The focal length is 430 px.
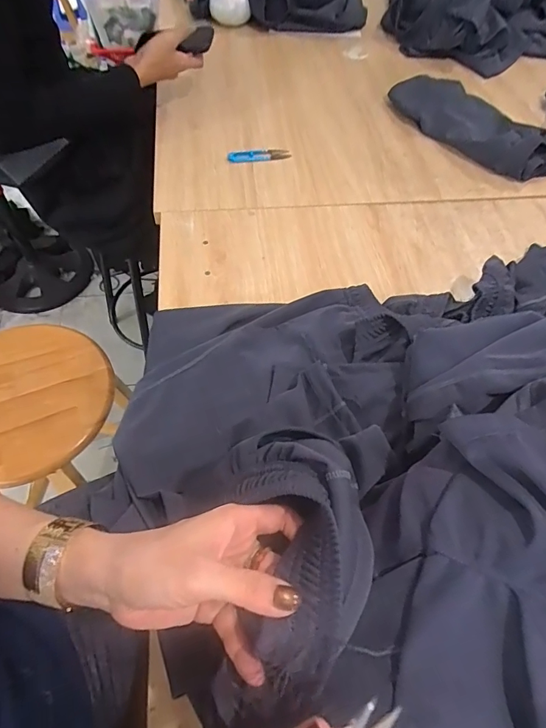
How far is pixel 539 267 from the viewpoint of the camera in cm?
65.8

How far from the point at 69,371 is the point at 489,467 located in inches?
25.44

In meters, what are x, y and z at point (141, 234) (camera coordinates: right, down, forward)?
(-0.278, -0.276, 0.903)

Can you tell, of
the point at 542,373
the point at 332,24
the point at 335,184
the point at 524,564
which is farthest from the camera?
the point at 332,24

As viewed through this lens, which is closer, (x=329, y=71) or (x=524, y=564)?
(x=524, y=564)

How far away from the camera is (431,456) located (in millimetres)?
387

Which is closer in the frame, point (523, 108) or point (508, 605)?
point (508, 605)

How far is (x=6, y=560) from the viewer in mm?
273

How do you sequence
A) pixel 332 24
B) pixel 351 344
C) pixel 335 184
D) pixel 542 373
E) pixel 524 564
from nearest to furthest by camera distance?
pixel 524 564
pixel 542 373
pixel 351 344
pixel 335 184
pixel 332 24

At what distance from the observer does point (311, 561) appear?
26.4 centimetres

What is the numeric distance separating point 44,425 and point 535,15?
56.81 inches

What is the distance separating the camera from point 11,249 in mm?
1577

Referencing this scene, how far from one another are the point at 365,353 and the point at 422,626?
0.29 metres

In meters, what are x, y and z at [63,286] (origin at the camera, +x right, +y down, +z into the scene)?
(-0.770, -0.287, 1.582)

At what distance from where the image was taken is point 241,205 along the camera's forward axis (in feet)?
2.39

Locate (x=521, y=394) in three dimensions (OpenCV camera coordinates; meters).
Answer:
(0.215, 0.026, 0.374)

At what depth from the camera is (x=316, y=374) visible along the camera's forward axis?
0.48m

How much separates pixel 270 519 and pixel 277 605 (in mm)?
59

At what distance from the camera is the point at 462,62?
3.322 feet

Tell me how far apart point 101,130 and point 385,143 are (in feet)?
2.19

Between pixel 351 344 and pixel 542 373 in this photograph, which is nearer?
pixel 542 373

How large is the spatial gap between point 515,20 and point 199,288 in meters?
1.12

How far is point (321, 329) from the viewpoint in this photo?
0.57 meters
